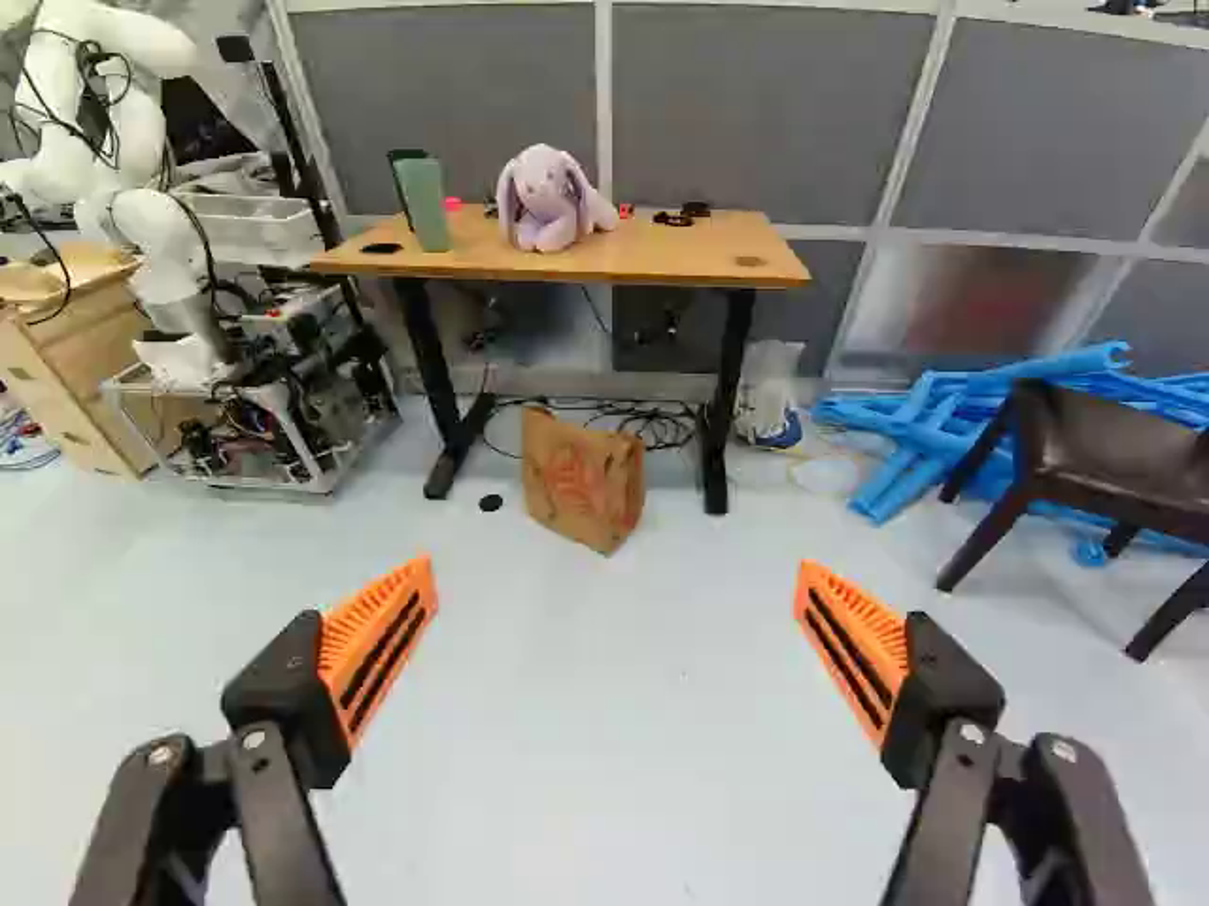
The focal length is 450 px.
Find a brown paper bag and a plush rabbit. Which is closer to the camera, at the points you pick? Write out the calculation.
Brown paper bag: at (580, 472), depth ~ 121.2 cm
Plush rabbit: at (548, 199), depth ~ 94.2 cm
Depths: 94.2 < 121.2
Answer: plush rabbit
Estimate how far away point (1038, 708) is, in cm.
95.1
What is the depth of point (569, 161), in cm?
94.5
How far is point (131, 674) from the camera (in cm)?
96.3
